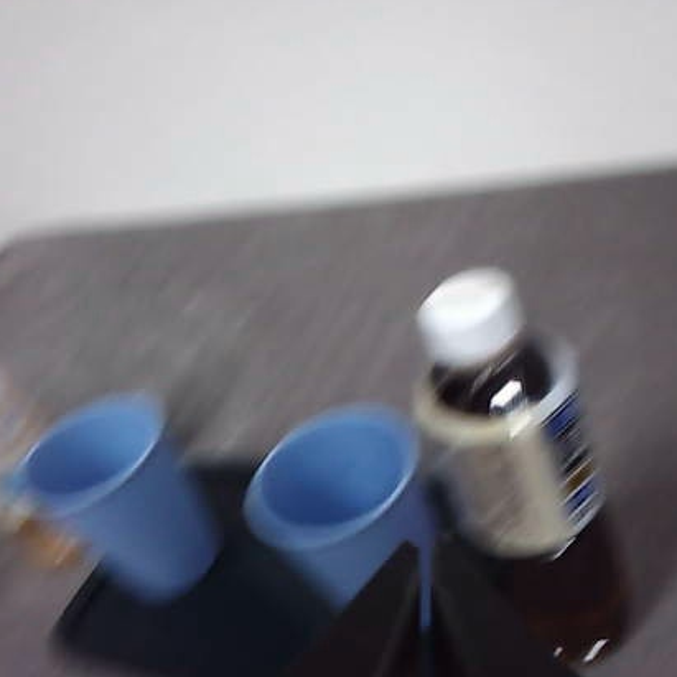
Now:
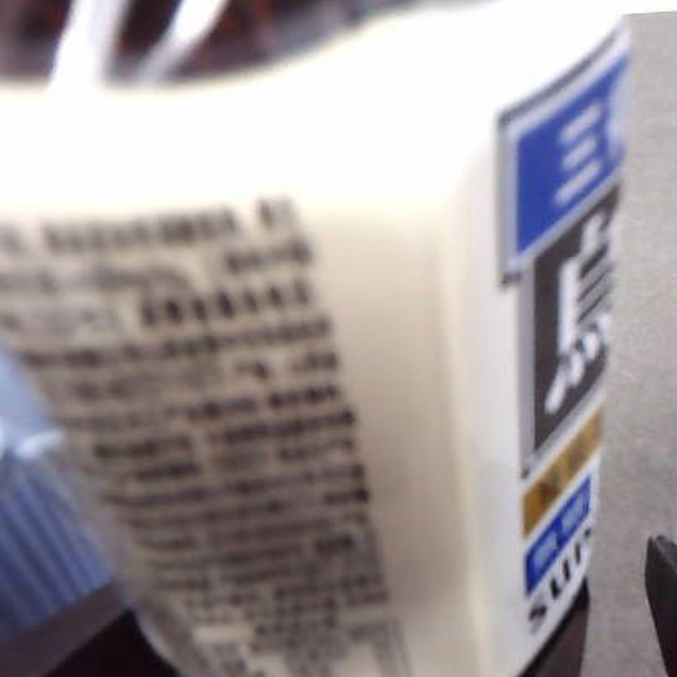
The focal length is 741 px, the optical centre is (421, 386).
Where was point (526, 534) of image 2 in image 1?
[563, 500]
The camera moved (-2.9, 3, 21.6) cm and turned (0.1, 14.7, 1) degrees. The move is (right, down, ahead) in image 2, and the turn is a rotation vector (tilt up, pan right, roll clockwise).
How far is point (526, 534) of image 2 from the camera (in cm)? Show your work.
Match in image 1: (563, 500)
Lens distortion: small
With the camera's turn undone = (563, 500) rotated by (-0.1, -14.7, -1) degrees = (373, 499)
Parallax in x = 373 − 526 = -153 px
Pixels from centre = 373 − 421 = -48 px
Depth = (focal length × move right − pixels from centre × move ahead) ÷ parallax = (741 × (-2.9) − (-48) × 21.6) ÷ (-153) = (-2148.9 − (-1036.8)) ÷ (-153) = -1112.1 ÷ (-153) = 7.3 cm
